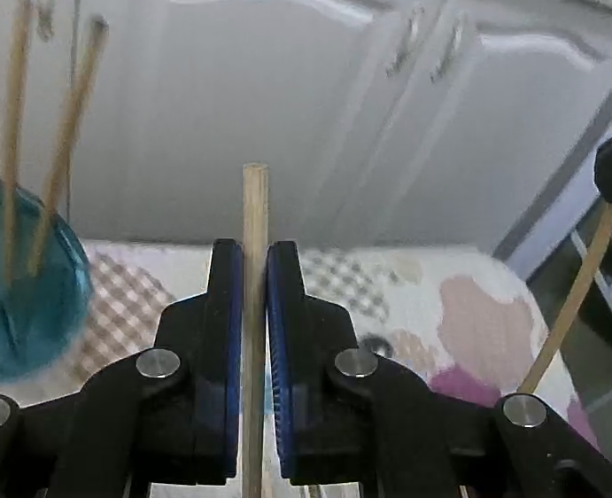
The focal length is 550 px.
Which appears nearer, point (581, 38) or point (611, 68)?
point (581, 38)

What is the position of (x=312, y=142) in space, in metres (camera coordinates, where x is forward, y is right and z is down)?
(0.781, 0.009, -0.154)

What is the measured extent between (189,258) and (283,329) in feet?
1.203

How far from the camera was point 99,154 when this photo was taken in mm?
708

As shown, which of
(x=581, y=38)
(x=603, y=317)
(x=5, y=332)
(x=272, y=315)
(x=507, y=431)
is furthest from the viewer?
(x=603, y=317)

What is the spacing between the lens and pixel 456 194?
38.71 inches

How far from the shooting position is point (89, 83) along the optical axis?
0.816ft

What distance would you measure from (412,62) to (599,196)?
546 mm

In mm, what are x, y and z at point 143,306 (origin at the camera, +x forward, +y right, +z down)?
(408, -123, 47)

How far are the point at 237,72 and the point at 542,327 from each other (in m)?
0.465

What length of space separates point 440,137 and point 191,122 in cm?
39.4

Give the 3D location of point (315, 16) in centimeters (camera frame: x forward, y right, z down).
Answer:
(60.7, 1.5, -27.4)

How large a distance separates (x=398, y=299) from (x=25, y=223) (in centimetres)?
32.5

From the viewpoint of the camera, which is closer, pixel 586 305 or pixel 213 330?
pixel 213 330

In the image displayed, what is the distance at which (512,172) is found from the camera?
3.204 ft

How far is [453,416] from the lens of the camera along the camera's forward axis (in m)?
0.080

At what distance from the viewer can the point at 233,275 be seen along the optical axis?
0.358ft

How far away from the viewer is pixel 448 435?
7.7 centimetres

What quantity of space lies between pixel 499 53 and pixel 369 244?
44.6 cm

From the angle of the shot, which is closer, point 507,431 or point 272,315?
point 507,431

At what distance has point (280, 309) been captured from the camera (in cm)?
10.0

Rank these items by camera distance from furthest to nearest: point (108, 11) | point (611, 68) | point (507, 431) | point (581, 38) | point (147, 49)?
1. point (611, 68)
2. point (581, 38)
3. point (147, 49)
4. point (108, 11)
5. point (507, 431)

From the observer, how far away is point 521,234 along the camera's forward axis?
1.161 m
